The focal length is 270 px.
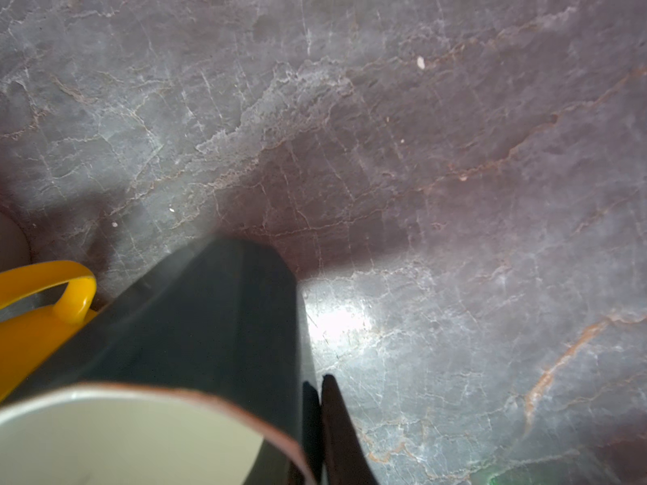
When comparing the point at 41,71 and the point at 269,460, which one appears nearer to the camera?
the point at 269,460

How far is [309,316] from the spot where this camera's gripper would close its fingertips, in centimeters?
8.0

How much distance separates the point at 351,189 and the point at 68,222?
0.18m

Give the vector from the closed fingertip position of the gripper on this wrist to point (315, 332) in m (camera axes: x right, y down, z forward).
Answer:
(0.001, 0.006, 0.082)

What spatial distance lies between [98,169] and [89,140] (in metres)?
0.02

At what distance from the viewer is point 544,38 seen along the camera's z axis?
15.3cm

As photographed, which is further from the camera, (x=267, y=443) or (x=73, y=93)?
(x=73, y=93)

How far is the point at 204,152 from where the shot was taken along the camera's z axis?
158 millimetres

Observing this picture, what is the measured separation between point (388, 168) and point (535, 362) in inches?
5.83

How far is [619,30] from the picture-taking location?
0.15 meters

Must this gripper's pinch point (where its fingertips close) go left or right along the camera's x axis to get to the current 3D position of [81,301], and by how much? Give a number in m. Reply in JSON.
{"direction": "left", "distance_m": 0.127}

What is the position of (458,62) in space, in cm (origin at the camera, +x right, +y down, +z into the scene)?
(7.4, -9.4, 15.4)

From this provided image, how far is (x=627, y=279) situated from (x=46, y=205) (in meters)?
0.36

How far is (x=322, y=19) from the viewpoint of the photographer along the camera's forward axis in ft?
0.49

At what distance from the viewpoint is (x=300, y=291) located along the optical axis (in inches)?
6.77

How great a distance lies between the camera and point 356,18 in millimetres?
149

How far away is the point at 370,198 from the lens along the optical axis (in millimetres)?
165

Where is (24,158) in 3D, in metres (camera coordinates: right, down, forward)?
(-0.187, -0.049, 0.156)

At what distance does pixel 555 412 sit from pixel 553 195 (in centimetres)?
13.1

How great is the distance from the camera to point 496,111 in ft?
0.52

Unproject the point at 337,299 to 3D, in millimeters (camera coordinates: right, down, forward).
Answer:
(8, 34, 174)

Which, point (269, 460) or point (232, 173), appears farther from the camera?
point (232, 173)

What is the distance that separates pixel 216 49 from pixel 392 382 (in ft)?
0.72

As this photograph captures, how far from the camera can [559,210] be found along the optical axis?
16.8 centimetres

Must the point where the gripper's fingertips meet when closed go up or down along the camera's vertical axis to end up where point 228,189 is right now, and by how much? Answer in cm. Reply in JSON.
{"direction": "up", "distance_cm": 7.9}
